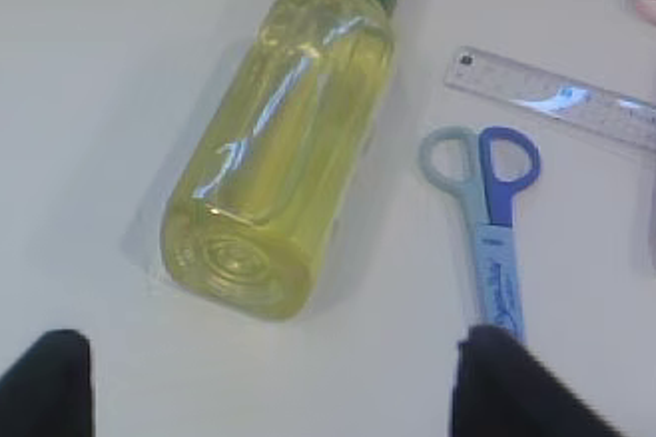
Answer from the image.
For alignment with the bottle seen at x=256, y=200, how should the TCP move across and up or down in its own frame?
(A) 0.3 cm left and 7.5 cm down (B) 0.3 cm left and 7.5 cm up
A
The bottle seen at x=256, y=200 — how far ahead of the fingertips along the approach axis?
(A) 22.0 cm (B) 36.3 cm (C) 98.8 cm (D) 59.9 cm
A
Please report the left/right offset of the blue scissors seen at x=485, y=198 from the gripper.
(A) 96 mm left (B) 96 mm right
B
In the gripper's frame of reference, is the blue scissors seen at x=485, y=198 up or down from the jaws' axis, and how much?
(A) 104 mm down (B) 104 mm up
A
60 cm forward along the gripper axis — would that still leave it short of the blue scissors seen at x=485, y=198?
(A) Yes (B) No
B
